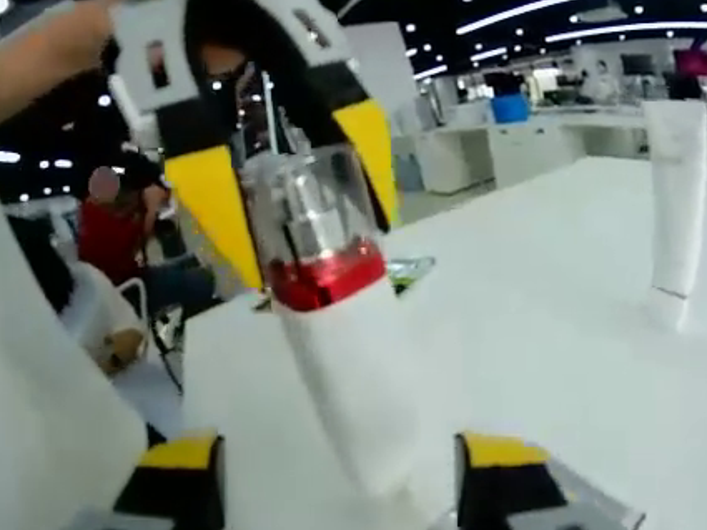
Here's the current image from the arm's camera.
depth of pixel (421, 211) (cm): 328
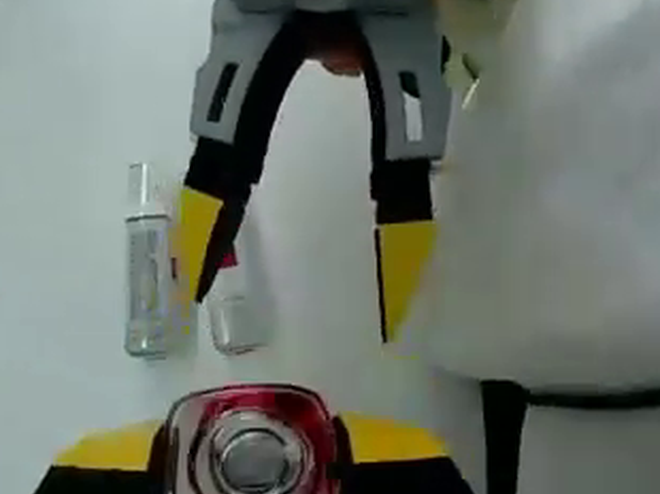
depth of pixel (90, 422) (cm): 23
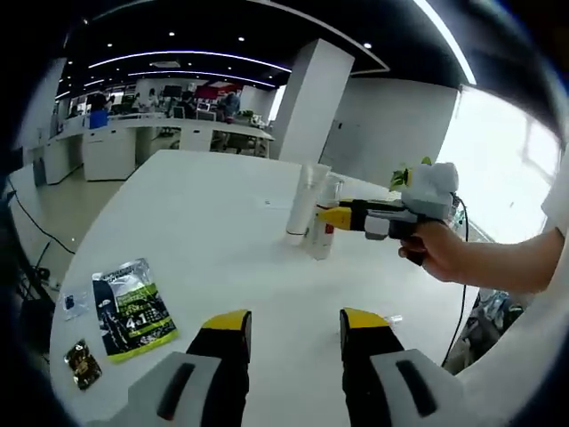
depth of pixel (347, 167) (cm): 313
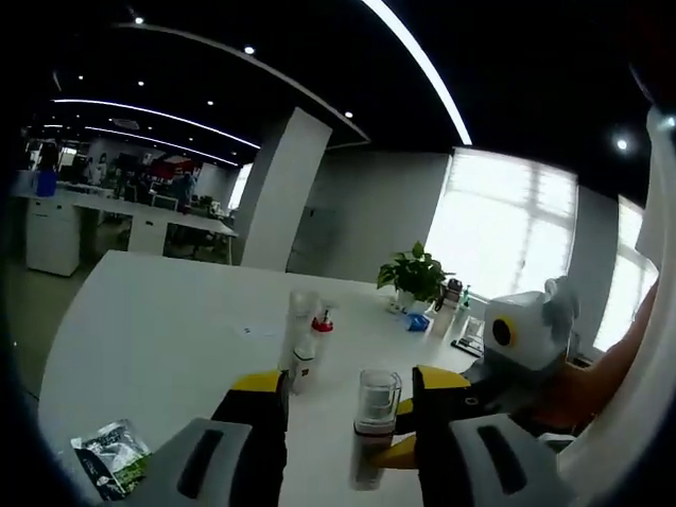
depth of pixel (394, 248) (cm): 275
